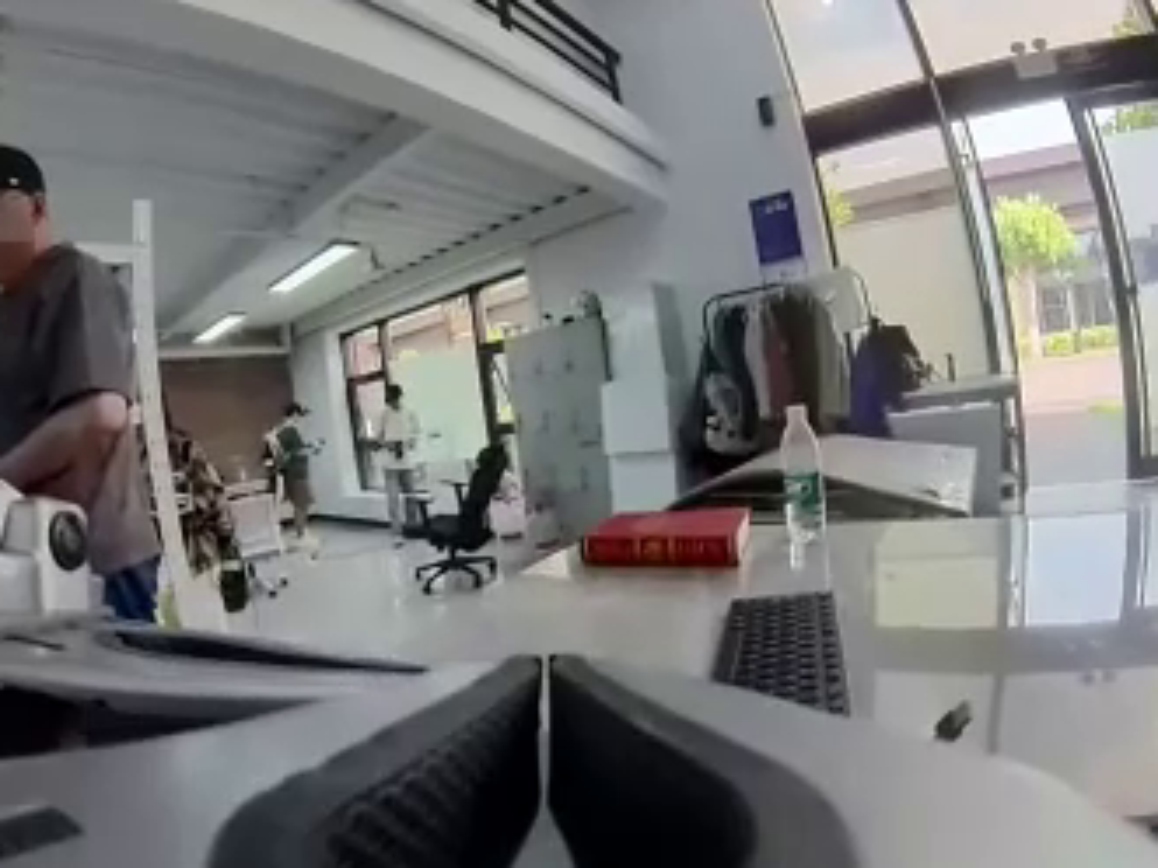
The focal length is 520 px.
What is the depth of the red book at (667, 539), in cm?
89.7
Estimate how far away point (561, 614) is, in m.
0.729
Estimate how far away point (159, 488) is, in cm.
119.9
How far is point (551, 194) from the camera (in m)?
4.170
